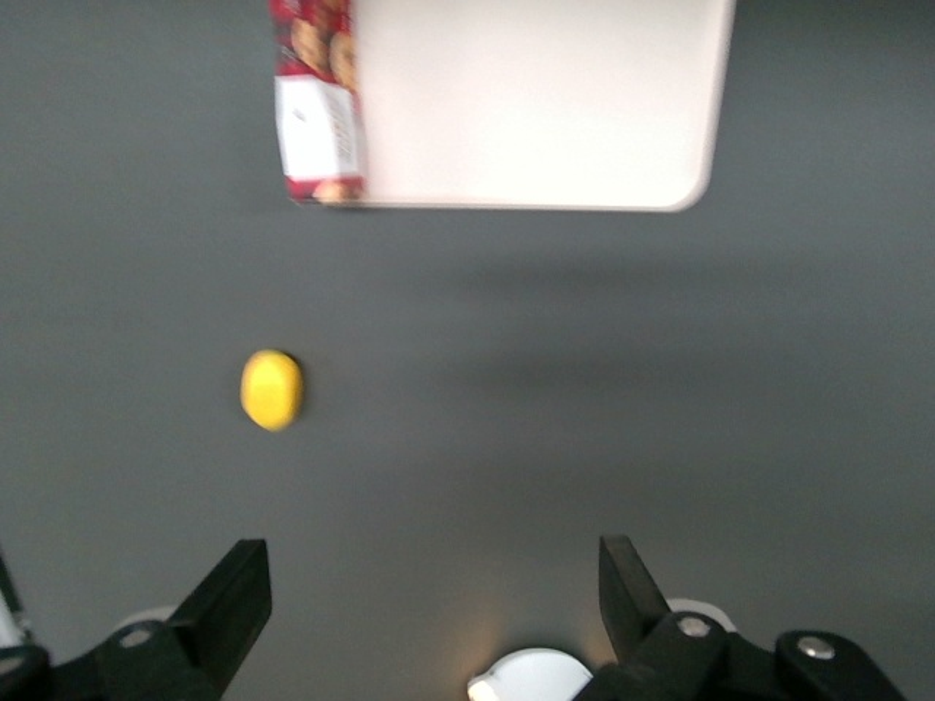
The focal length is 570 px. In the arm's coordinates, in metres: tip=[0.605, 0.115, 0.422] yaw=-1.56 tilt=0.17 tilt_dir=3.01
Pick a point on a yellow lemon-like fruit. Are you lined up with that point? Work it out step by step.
Yellow lemon-like fruit: pixel (271, 383)
Where the gripper would land: (466, 274)
Gap right in the image ≈ -0.190 m
Gap up in the image ≈ -0.100 m
Image right, in the arm's axes = (cos(yaw), sin(yaw)) = (cos(-1.56), sin(-1.56)) = (0.011, -1.000)
Image up, in the arm's axes = (-sin(yaw), cos(yaw)) = (1.000, 0.011)
Move = gap right · image right + gap up · image up = -0.190 · (0.011, -1.000) + (-0.100) · (1.000, 0.011) = (-0.102, 0.189) m
New position = tip + move = (0.605, 0.115) + (-0.102, 0.189) = (0.503, 0.304) m
Length of the move = √((-0.102)² + 0.189²) = 0.215 m
Lined up (within 0.02 m)? 0.215 ≥ 0.02, so no
